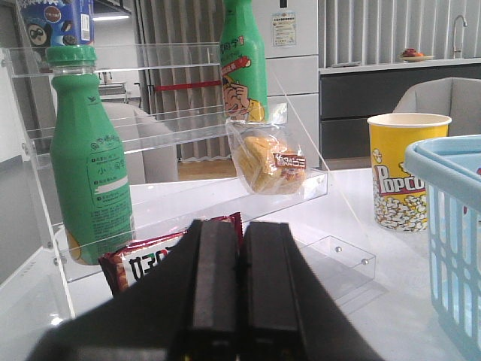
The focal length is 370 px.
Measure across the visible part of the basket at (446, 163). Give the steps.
True size ≈ 19.6 cm
Opposite edges: (442, 138), (442, 326)
Size in pixels = 326 - 138 = 188 px
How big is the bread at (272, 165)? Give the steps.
True size ≈ 9.0 cm
Opposite edges: (237, 165), (304, 165)
Size in pixels = 304 - 237 = 67 px
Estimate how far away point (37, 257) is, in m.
0.601
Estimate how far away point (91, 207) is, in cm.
34.6
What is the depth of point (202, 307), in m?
0.077
